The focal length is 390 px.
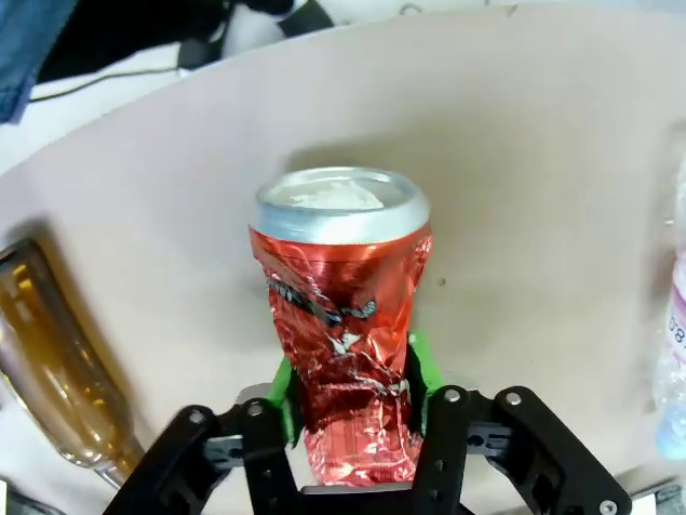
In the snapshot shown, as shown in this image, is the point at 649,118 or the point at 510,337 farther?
the point at 510,337

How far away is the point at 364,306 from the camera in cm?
10.7

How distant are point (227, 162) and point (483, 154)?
8.8 cm

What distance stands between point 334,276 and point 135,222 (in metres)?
0.094

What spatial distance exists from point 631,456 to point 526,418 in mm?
212

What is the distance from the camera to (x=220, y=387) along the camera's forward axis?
18.2cm

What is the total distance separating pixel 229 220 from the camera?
0.142 m

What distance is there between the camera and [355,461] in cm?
12.1

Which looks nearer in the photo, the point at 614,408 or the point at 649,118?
the point at 649,118

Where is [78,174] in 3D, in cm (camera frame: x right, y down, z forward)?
(-11.0, -3.5, 13.7)

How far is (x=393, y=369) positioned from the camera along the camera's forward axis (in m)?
0.117

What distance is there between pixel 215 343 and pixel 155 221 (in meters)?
0.061

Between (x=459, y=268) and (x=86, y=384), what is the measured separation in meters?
0.177

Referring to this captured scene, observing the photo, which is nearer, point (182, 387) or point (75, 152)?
point (75, 152)

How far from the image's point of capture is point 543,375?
16.6cm

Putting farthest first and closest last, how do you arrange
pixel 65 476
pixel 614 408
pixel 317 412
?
pixel 65 476 → pixel 614 408 → pixel 317 412

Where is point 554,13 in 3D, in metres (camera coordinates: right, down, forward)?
(0.070, -0.081, 0.100)

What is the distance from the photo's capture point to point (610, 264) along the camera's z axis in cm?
13.8

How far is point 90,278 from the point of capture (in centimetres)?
15.9

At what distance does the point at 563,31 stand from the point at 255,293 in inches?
5.94

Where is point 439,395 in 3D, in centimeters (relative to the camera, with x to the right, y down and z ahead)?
(2.7, 3.8, 10.3)

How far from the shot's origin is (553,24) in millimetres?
102

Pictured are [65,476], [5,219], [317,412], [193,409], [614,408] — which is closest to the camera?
[193,409]
